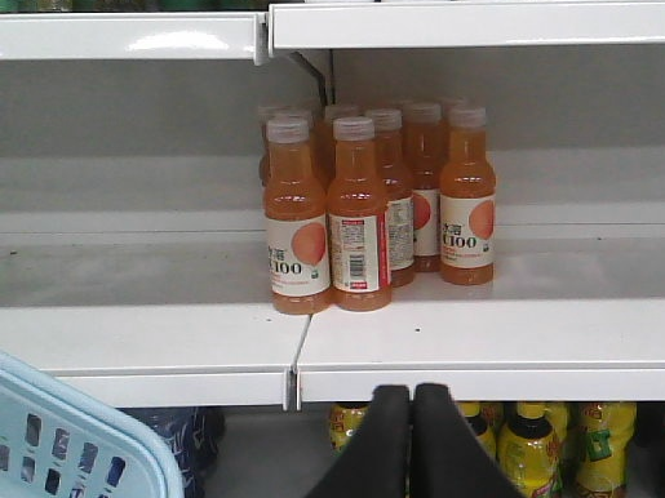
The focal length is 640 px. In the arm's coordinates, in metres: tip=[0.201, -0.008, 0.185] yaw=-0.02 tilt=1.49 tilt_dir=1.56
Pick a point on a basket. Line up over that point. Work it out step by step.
Basket: pixel (91, 481)
Going straight down, the gripper lands: below the image
Gap right in the image ≈ -0.177 m
Gap up in the image ≈ 0.183 m
Image right, in the arm's axes = (cos(yaw), sin(yaw)) = (cos(-0.02), sin(-0.02)) = (1.000, -0.020)
Image up, in the arm's axes = (-sin(yaw), cos(yaw)) = (0.020, 1.000)
Move = gap right × image right + gap up × image up = -0.177 × (1.000, -0.020) + 0.183 × (0.020, 1.000) = (-0.173, 0.187) m
New position = tip + move = (0.201, -0.008) + (-0.173, 0.187) = (0.028, 0.179) m
Length of the move = √((-0.173)² + 0.187²) = 0.255 m
Already lined up (within 0.02 m)? 0.255 ≥ 0.02, so no
